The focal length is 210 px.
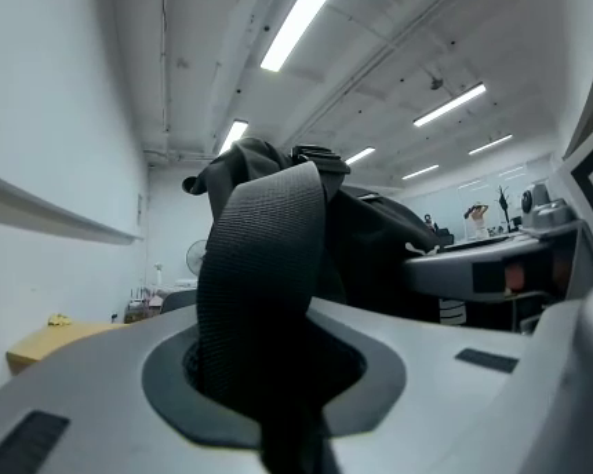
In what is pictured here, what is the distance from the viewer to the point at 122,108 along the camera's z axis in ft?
4.913

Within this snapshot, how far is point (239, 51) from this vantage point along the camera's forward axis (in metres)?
1.570

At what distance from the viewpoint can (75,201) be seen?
0.920m

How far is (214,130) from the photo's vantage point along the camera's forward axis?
289.6 centimetres

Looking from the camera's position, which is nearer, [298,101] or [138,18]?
[138,18]

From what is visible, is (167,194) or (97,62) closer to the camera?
(97,62)

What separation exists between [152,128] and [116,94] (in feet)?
3.843

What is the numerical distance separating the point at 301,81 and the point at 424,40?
1.788 meters

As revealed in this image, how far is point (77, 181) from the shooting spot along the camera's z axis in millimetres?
929

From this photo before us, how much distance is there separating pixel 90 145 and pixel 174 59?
1378 mm

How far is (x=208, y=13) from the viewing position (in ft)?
3.606

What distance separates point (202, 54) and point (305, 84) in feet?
4.955

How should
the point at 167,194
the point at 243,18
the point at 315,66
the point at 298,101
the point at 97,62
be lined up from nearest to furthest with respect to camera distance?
the point at 97,62, the point at 243,18, the point at 315,66, the point at 298,101, the point at 167,194

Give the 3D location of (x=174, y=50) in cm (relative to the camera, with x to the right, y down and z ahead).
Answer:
(-122.4, -191.7, 137.2)

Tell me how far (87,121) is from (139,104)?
1.328 m

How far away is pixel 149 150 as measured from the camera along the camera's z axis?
288.1cm

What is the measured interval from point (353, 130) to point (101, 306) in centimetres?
514.4

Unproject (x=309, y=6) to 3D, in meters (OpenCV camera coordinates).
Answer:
(0.171, -1.571, 0.919)

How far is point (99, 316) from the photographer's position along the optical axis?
4.990 ft

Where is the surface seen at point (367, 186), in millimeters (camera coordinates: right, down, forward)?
(2104, -1413, 5928)

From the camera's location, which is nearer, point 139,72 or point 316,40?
point 139,72

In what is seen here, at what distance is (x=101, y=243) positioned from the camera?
165.6 centimetres

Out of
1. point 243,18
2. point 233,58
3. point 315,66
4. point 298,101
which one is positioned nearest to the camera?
point 243,18
